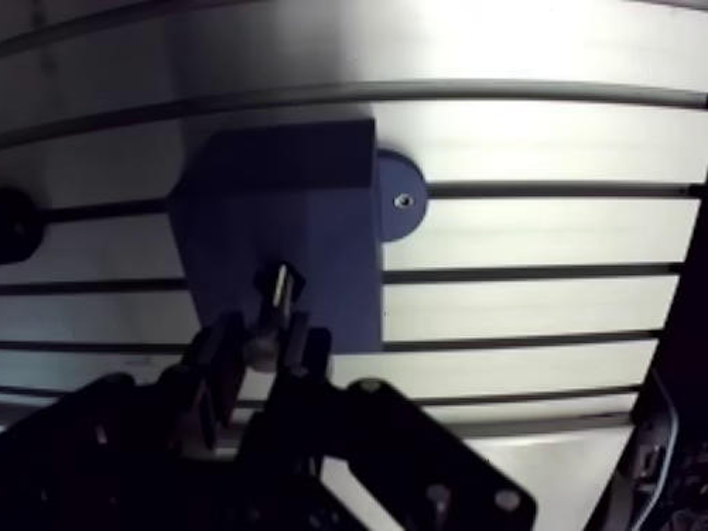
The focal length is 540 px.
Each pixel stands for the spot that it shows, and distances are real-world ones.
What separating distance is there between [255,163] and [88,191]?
0.390 ft

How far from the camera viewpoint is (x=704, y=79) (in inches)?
8.25

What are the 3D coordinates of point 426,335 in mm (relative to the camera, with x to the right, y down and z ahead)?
(41, 40, 307)

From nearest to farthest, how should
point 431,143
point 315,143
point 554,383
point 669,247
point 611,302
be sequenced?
point 315,143 < point 431,143 < point 669,247 < point 611,302 < point 554,383

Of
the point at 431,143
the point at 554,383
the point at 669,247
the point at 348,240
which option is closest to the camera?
the point at 348,240

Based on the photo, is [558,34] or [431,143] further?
[431,143]

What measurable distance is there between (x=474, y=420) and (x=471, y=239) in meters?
0.144

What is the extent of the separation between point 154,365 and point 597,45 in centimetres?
31.3

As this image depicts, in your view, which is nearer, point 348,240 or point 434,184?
point 348,240

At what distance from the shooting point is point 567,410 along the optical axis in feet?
1.120

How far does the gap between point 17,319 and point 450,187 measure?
295 mm

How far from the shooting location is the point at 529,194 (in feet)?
0.840

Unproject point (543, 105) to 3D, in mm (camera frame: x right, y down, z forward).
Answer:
(85, -73, 227)

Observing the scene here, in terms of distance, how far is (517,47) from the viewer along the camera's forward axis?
8.39 inches

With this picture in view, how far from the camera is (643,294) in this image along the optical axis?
0.928 ft

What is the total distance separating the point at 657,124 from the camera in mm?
226

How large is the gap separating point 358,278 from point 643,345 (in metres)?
0.215

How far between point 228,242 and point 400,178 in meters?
0.089

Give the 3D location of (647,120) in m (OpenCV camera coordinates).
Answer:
(0.141, -0.071, 0.226)

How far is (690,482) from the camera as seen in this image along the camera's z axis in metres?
1.782

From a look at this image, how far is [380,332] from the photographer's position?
215 millimetres

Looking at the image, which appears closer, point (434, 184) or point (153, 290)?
point (434, 184)

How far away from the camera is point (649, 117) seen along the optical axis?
225mm
